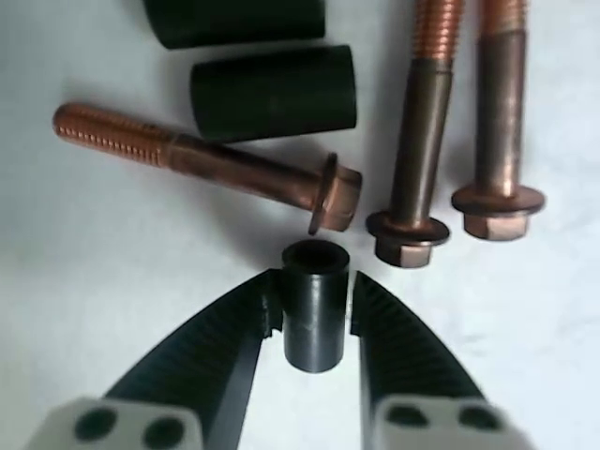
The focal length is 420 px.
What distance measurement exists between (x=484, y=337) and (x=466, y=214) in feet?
0.173

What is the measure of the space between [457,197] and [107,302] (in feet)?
0.353

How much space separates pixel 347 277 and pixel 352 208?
0.022 meters

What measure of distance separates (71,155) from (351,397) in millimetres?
114

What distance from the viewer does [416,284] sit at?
12.5 cm

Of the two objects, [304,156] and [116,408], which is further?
[304,156]

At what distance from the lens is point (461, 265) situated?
0.121 metres

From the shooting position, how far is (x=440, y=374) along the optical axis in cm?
8.8

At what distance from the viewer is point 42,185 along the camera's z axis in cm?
11.5

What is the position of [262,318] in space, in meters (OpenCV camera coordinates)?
(-0.013, 0.025, 0.115)

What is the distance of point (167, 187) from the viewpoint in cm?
11.4

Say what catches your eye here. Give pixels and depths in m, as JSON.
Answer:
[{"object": "black sleeve", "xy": [316, 323], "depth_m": 0.113}, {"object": "table", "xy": [95, 263], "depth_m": 0.126}]

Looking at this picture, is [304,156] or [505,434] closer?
[505,434]

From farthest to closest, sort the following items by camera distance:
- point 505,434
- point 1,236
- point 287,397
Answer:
point 287,397 → point 1,236 → point 505,434

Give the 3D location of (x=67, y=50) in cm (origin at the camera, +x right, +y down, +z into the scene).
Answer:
(-5.7, -4.1, 9.9)

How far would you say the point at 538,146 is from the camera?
106 millimetres

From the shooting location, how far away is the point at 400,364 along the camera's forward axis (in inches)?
3.56

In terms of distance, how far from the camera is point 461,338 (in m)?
0.133
